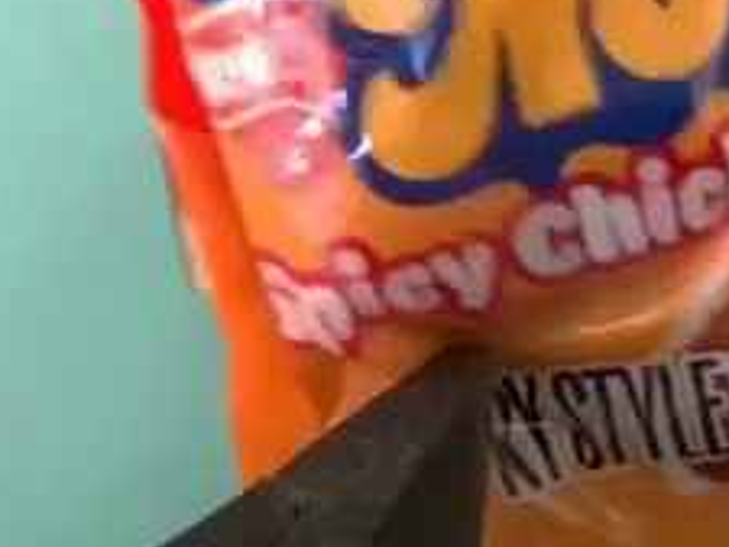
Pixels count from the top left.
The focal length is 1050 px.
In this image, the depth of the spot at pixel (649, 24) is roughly 87 mm.
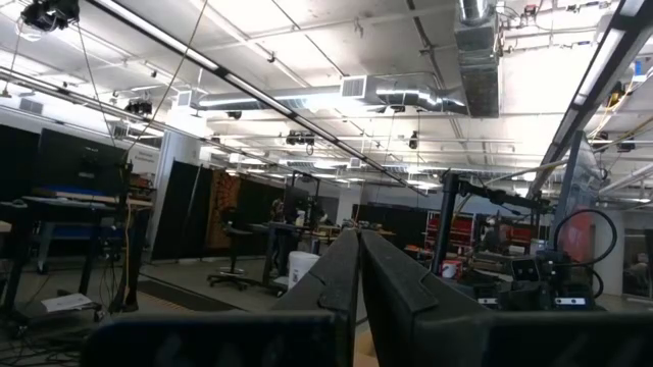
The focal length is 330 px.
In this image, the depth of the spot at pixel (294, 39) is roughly 3606 mm.
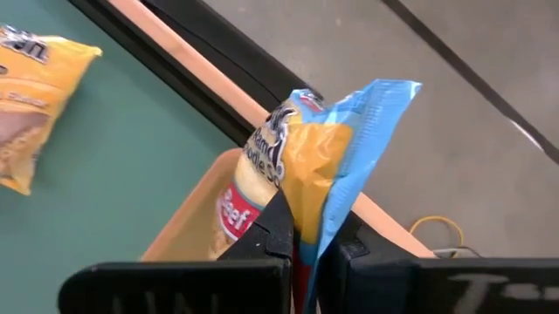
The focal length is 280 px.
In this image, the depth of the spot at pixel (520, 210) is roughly 1356 mm.
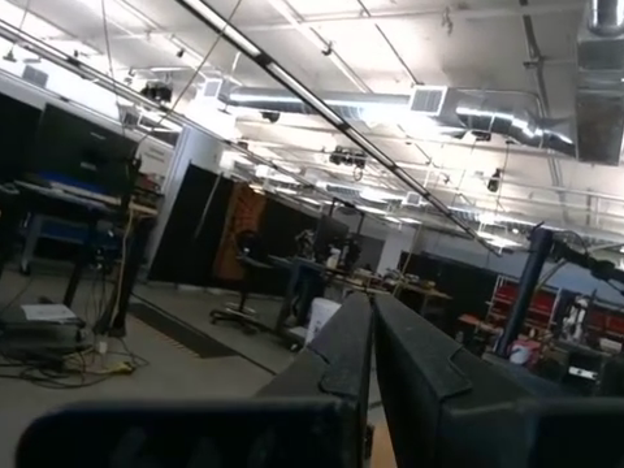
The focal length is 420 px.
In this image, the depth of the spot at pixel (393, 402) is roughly 82 mm.
